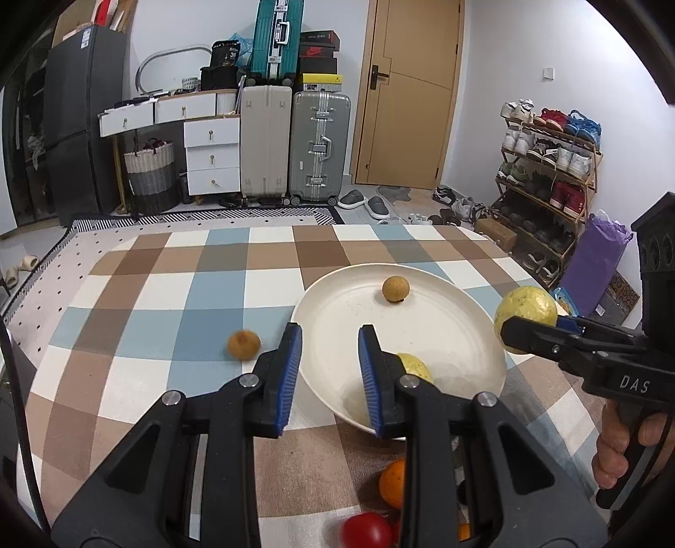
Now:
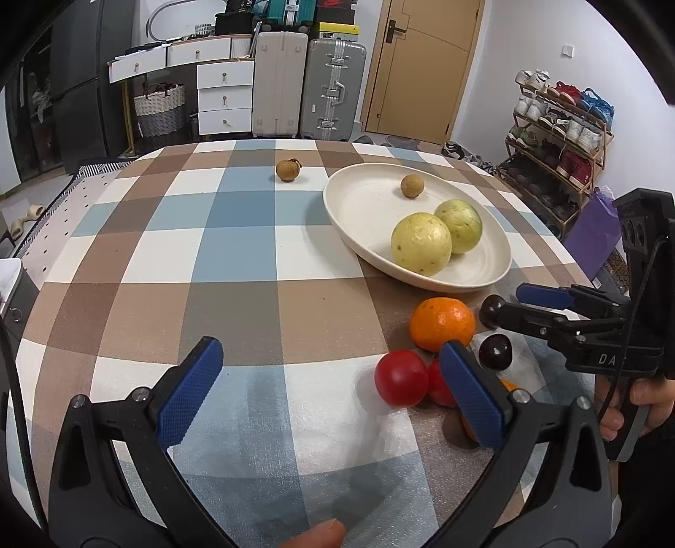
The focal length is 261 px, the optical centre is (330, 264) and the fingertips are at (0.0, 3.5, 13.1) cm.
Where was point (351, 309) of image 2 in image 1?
[321, 464]
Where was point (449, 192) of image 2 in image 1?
[439, 288]
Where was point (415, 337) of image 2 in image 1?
[383, 495]
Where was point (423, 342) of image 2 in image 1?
[392, 501]
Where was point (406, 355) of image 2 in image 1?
[372, 520]
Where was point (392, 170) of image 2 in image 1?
[374, 271]
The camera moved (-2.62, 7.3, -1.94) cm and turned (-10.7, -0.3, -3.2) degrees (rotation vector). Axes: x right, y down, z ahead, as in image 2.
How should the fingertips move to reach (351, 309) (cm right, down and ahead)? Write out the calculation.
In image 1: (321, 464)
Lens distortion: too large to triangulate
Depth by eye ≈ 17.6 cm
Right of the camera = (x - centre x) × depth / focal length = (351 - 330) × 17.6 / 261 = 1.4 cm
Down from the camera = (y - centre y) × depth / focal length = (309 - 264) × 17.6 / 261 = 3.0 cm
Offset = (right, down, depth) - fingertips = (1.4, 3.0, 17.6) - (0.0, 3.5, 13.1) = (1.4, -0.5, 4.5) cm
Would closing now pinch that exact spot? no
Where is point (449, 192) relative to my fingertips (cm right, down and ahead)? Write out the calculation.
In image 1: (439, 288)
Lens distortion: too large to triangulate
Depth by eye ≈ 29.5 cm
Right of the camera ≈ 15.1 cm
Down from the camera ≈ -9.0 cm
Offset = (right, down, depth) - fingertips = (15.1, -9.0, 29.5) - (0.0, 3.5, 13.1) = (15.1, -12.5, 16.4) cm
Would closing now pinch that exact spot? no
